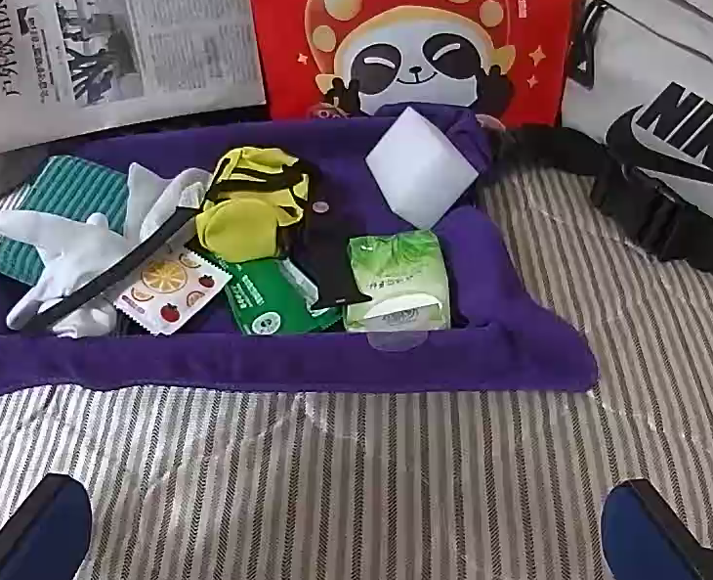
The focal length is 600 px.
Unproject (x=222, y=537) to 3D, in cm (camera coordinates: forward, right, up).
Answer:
(26.4, -6.4, -11.7)

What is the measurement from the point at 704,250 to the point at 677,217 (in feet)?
0.112

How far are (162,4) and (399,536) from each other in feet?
1.258

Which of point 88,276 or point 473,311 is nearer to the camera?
point 473,311

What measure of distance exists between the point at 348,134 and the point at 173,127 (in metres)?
0.148

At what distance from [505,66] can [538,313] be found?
0.665ft

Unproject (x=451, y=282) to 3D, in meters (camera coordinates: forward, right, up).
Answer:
(0.336, 0.054, 0.004)

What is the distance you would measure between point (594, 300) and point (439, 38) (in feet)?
0.684

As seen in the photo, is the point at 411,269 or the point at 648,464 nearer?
the point at 648,464

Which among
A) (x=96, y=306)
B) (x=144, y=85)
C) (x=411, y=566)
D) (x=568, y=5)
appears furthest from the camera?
(x=144, y=85)

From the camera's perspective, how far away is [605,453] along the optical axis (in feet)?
0.906

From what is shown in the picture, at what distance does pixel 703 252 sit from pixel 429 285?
19.7 cm

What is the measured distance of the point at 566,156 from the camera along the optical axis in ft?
1.416

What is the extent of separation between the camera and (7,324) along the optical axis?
347mm

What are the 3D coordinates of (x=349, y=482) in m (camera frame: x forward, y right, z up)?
(0.280, -0.003, -0.093)

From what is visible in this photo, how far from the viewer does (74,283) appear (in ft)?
1.113

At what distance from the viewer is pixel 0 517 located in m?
0.273

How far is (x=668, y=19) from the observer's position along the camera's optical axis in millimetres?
334

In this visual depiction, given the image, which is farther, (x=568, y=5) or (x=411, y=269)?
(x=568, y=5)

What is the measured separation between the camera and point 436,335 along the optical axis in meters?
0.290

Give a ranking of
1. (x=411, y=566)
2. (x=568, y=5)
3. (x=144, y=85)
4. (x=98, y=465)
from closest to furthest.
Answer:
(x=411, y=566), (x=98, y=465), (x=568, y=5), (x=144, y=85)

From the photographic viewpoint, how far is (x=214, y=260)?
1.253 feet

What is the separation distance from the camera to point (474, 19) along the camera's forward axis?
38.3 centimetres
